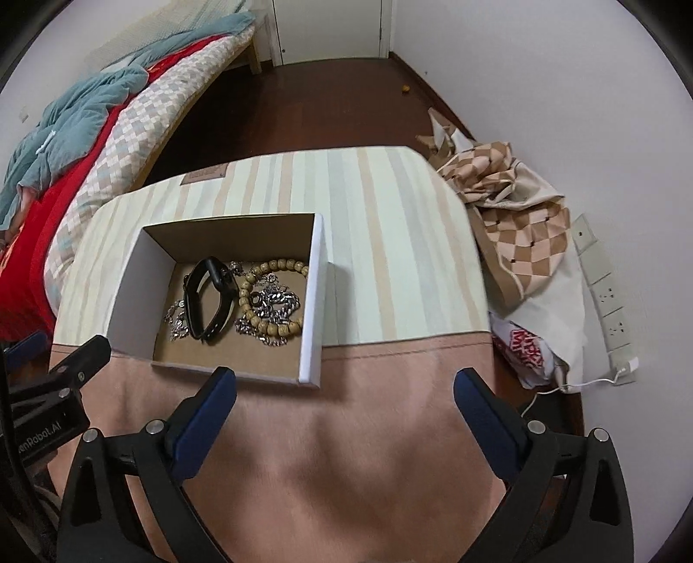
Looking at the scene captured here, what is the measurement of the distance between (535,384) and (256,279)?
694 mm

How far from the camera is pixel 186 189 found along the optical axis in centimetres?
29.7

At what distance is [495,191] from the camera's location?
1.779 feet

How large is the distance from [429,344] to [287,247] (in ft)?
0.483

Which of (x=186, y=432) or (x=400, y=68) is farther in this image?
(x=400, y=68)

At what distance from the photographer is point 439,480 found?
0.169 meters

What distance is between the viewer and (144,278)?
20.0cm

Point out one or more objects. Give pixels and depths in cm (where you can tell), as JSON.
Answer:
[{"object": "open white cardboard box", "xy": [130, 277], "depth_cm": 18.0}, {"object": "checkered cloth bag", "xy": [516, 243], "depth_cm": 53.9}, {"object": "black wristband", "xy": [210, 299], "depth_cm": 23.4}, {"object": "wooden bead bracelet", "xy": [269, 299]}, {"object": "power strip", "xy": [607, 295]}]

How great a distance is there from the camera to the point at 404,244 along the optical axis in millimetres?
254

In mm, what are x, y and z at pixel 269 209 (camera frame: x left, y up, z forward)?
(84, 93, 276)

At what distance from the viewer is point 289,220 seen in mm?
192

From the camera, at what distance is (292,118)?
108.5 cm

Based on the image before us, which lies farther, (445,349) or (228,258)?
(228,258)

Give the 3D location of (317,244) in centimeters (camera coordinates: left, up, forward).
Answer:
(1.8, 3.3, 17.4)

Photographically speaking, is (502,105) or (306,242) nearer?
(306,242)

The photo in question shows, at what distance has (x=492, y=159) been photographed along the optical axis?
507 mm

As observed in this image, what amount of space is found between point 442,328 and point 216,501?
10.10 inches

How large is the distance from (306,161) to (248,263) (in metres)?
0.156
